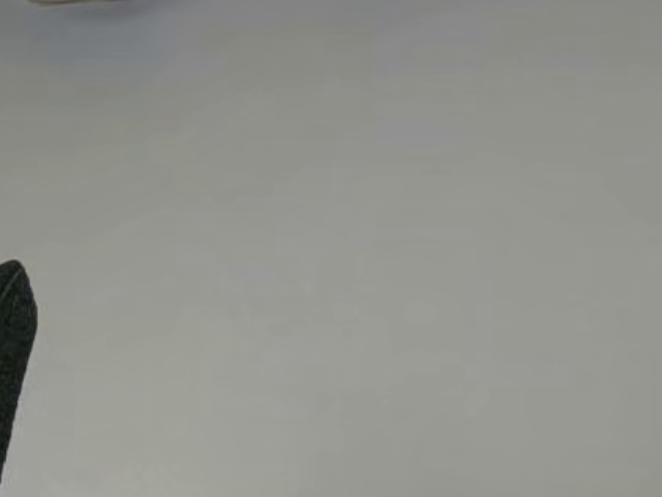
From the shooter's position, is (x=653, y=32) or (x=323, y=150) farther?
(x=653, y=32)

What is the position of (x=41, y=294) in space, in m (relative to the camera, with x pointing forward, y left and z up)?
(0.343, 0.096, -0.016)

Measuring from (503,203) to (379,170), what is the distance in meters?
0.051

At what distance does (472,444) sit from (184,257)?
0.130 m

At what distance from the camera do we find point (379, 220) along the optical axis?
13.95 inches

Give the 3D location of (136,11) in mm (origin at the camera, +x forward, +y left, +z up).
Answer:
(518, 96, 117)

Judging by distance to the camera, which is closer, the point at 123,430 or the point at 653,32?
the point at 123,430

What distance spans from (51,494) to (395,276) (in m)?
0.126

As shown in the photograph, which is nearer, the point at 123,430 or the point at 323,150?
the point at 123,430

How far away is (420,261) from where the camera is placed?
1.097 feet

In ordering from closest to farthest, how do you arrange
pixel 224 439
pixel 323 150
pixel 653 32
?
pixel 224 439, pixel 323 150, pixel 653 32

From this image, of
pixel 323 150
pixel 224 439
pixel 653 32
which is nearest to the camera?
pixel 224 439

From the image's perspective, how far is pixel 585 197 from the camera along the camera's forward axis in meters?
0.353

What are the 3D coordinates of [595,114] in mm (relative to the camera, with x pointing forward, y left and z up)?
(396, -103, 52)

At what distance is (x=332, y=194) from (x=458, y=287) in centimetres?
7.1

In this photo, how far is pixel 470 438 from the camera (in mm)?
272

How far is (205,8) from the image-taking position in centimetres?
51.3

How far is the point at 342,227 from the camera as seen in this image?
35.5 cm

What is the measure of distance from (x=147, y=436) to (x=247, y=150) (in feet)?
0.486

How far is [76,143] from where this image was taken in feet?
1.377

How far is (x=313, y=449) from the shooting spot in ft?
0.904

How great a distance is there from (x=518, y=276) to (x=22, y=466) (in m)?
0.160

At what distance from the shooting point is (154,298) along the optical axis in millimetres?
334
